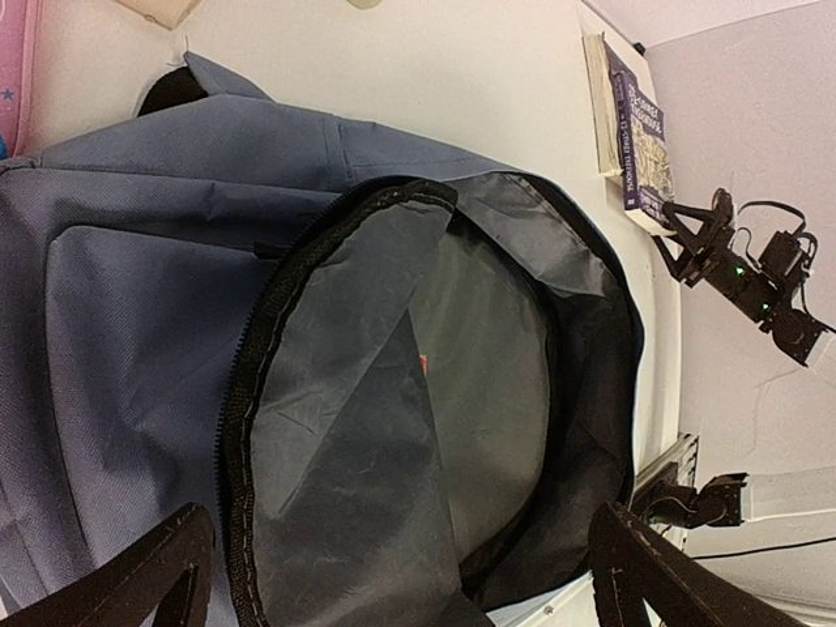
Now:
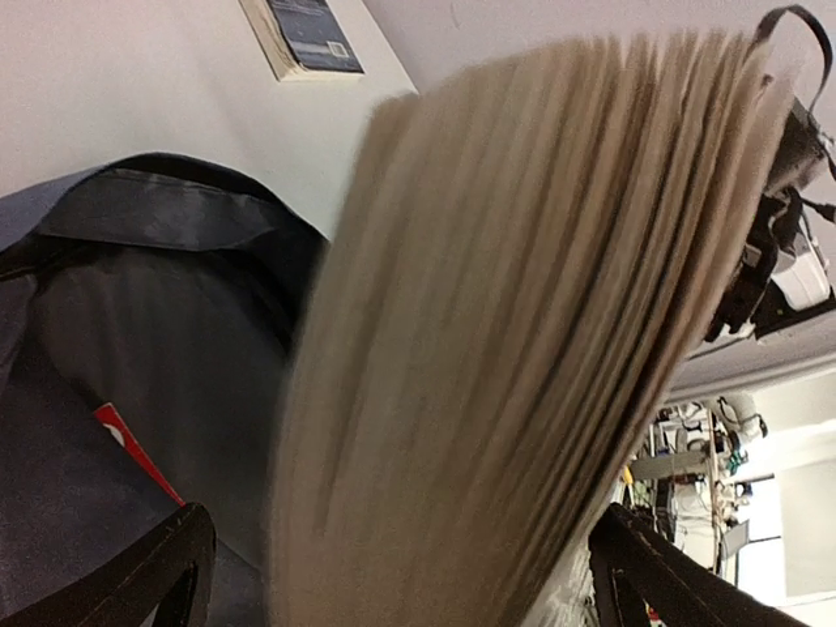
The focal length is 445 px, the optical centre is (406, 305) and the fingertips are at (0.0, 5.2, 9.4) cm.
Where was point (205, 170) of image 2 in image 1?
[584, 223]
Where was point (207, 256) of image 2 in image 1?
[532, 285]
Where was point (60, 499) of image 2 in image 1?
[386, 410]
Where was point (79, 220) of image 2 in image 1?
[471, 197]
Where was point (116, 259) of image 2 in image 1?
[474, 245]
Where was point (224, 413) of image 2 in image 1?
[487, 415]
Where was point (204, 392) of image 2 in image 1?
[483, 390]
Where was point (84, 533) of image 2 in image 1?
[383, 451]
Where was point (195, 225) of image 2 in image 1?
[550, 258]
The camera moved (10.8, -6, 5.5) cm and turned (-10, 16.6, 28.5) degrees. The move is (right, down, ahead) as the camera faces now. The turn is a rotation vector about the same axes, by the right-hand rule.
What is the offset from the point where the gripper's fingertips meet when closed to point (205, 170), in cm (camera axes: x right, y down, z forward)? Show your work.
Same point in image 1: (584, 223)
Lens distortion: too large to triangulate
Depth ≈ 24.3 cm
Right of the camera ≈ -12.2 cm
Down from the camera ≈ -8.2 cm
From the fingertips = (right, down, depth) - fingertips = (-12.2, -8.2, 24.3) - (0.0, 5.2, 9.4) = (-12.2, -13.4, 14.9) cm
Would the fingertips close on that exact spot? no
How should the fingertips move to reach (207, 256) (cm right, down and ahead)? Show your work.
Same point in image 1: (532, 285)
Lens distortion: too large to triangulate
Depth ≈ 28.7 cm
Right of the camera ≈ -13.9 cm
Down from the camera ≈ -3.4 cm
From the fingertips = (right, down, depth) - fingertips = (-13.9, -3.4, 28.7) - (0.0, 5.2, 9.4) = (-13.9, -8.6, 19.3) cm
Would the fingertips close on that exact spot? no
